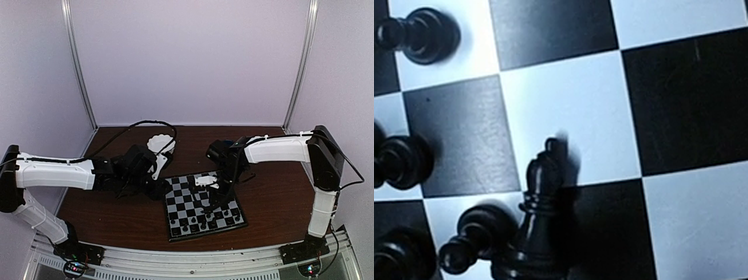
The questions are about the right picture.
**Question:** Camera-to-point (396, 54) range?
**Answer:** 12.3 cm or so.

**Question:** I want to know how far the black bishop at pixel (539, 219) is from the camera.
**Answer:** Close to 11.3 cm.

**Question:** How far does point (542, 127) lie from the point of view of this shot?
**Answer:** Its depth is about 11.5 cm.

